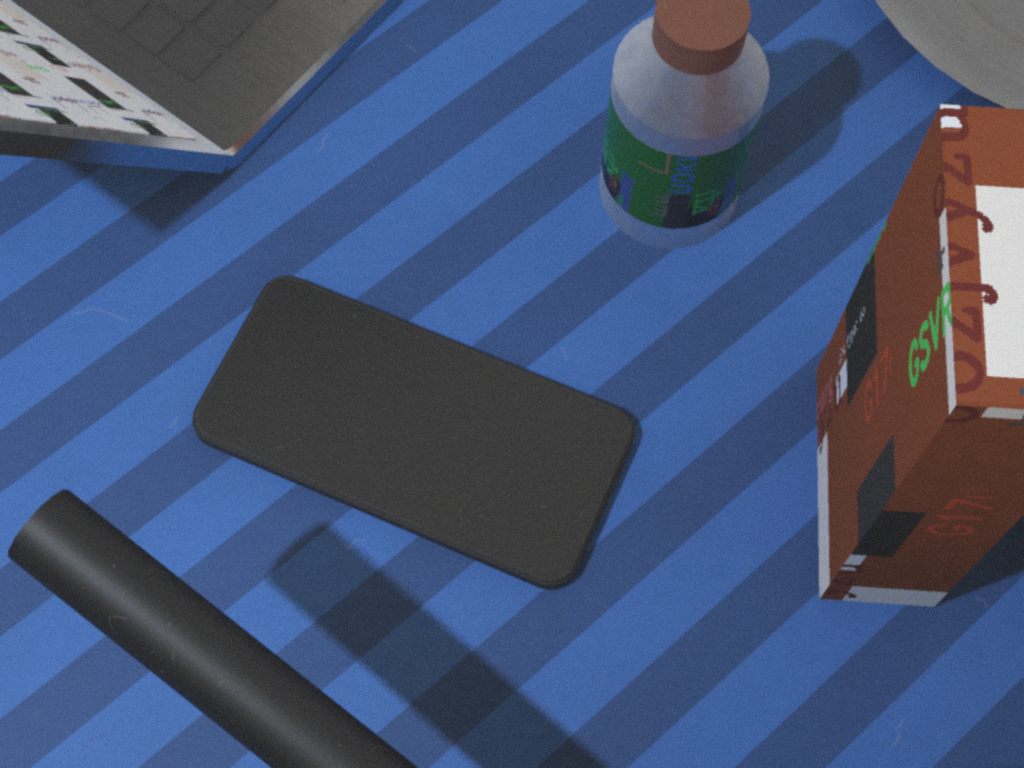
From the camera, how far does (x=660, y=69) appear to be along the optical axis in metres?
0.493

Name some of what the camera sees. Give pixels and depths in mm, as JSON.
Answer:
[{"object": "bottle", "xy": [682, 121], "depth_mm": 499}]

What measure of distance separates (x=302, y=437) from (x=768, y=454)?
0.533ft

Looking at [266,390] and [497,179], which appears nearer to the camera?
[266,390]

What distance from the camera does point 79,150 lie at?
1.600 ft

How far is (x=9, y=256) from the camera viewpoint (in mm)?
566

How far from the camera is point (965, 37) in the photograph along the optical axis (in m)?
0.596

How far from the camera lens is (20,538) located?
0.373 m

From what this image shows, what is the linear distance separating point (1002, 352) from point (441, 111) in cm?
28.6

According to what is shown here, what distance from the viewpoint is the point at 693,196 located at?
53.6 cm

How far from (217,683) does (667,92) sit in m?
0.241

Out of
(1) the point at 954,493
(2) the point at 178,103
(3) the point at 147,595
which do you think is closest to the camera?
(3) the point at 147,595

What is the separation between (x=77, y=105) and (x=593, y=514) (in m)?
0.222

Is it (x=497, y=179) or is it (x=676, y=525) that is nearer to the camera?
(x=676, y=525)

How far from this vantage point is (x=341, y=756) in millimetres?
368

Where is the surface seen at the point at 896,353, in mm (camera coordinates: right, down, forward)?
(107, -8, 427)

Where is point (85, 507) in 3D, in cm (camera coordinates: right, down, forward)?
(-10.6, 3.1, 38.2)

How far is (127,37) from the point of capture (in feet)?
1.941
